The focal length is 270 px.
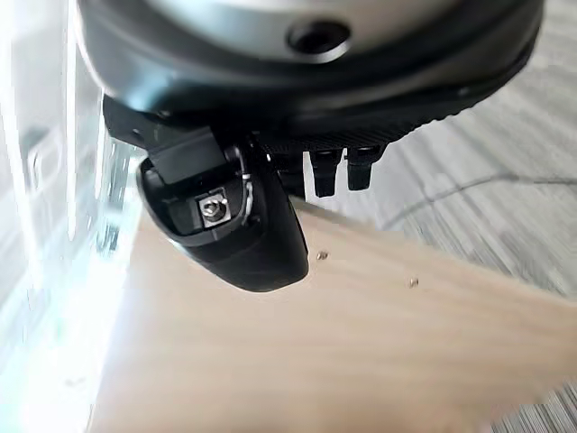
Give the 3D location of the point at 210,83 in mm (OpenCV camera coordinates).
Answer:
(-14, -26, 50)

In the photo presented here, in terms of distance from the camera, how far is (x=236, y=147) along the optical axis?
0.191ft

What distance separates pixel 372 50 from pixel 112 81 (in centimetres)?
5.0

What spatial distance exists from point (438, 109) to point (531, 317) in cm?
19.2

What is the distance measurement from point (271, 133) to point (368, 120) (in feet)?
0.07

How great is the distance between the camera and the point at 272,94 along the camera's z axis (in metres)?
0.05

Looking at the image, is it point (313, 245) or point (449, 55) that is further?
point (313, 245)

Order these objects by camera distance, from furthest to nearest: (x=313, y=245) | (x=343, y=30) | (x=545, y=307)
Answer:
(x=545, y=307)
(x=313, y=245)
(x=343, y=30)

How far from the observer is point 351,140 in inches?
2.68

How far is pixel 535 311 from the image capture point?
0.555 ft

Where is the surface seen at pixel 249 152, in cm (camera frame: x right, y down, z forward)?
(-0.8, -1.6, 6.0)

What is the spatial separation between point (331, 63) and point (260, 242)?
0.129 feet

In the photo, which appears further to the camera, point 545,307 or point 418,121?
point 545,307

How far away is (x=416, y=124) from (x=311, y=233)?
0.06m

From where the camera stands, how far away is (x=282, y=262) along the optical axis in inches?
3.00

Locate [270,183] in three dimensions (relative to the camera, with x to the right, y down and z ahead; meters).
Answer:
(-0.004, -0.010, 0.067)

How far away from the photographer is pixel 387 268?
130mm

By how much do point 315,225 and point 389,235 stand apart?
3.5 cm

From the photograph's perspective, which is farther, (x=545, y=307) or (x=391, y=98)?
(x=545, y=307)

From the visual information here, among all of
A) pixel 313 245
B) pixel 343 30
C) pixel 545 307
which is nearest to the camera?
pixel 343 30

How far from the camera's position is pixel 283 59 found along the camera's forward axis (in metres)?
0.05

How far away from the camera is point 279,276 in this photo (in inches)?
3.12

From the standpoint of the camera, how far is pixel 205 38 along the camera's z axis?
0.04m
